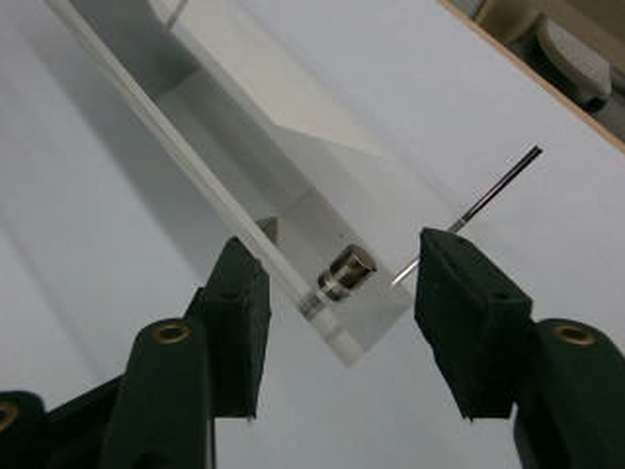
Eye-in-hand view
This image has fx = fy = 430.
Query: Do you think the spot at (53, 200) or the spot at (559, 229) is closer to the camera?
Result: spot at (53, 200)
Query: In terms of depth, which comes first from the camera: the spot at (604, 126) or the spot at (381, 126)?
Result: spot at (381, 126)
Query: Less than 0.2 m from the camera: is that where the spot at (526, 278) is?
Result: No.
